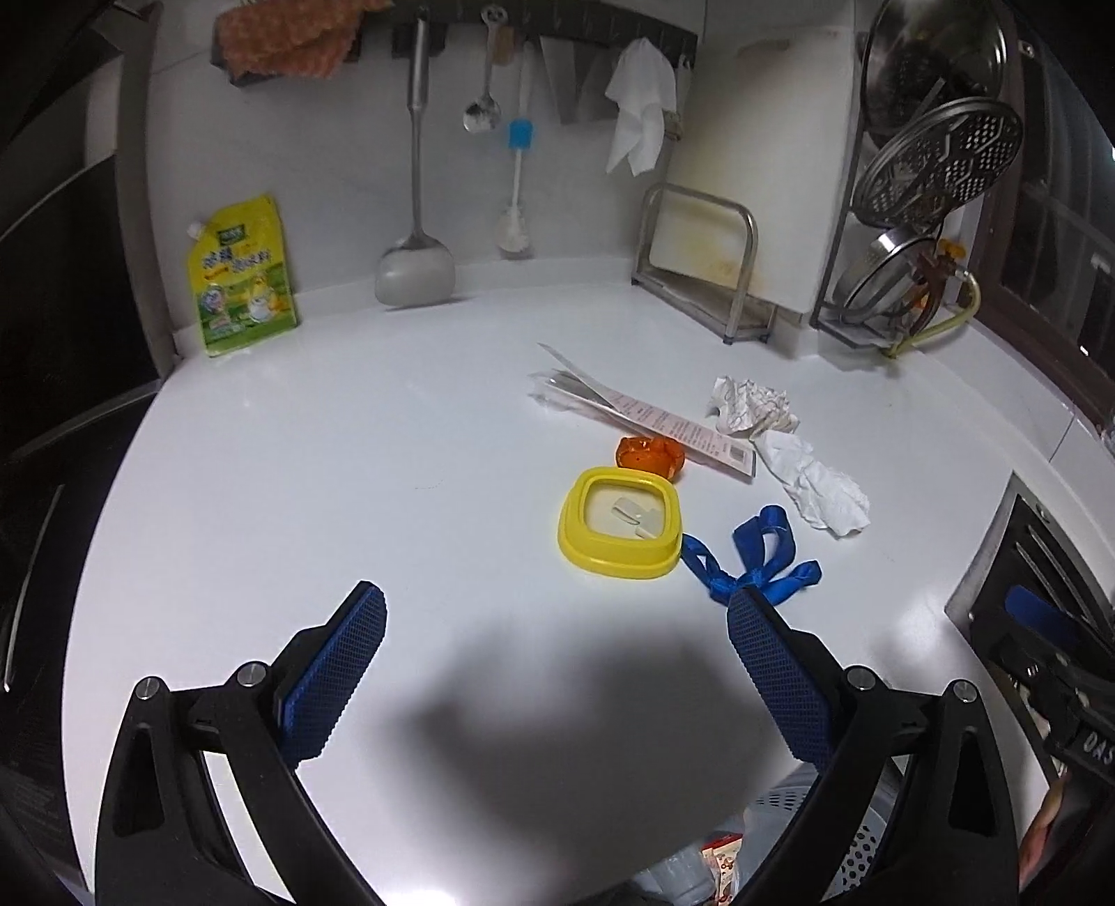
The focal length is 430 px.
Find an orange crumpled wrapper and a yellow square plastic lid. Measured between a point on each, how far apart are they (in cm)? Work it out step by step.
Orange crumpled wrapper: at (647, 454), depth ≈ 26.1 cm
Yellow square plastic lid: at (619, 521), depth ≈ 25.0 cm
Offset across the image ≈ 4.5 cm
Depth offset = 26.1 − 25.0 = 1.1 cm
Total distance = √(offset across the image² + depth offset²) = √(4.5² + 1.1²) = 4.6 cm
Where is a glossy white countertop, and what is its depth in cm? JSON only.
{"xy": [348, 454], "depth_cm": 27.7}
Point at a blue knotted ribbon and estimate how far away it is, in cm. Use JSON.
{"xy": [753, 557], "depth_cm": 21.8}
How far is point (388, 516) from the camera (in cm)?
24.0
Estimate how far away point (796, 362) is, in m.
0.465
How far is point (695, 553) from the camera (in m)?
0.231
